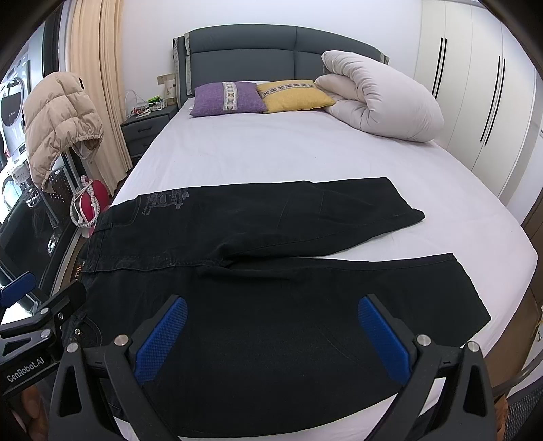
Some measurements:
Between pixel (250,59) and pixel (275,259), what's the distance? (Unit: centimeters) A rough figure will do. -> My estimate is 192 cm.
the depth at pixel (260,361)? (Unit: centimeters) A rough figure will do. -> It's about 20 cm away.
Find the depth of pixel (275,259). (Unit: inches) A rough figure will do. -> Roughly 12 in.
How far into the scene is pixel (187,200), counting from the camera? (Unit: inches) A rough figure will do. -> Approximately 15 in.
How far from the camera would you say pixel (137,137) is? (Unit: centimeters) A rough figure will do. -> Around 145 cm.
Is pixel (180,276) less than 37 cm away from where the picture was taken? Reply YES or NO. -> YES
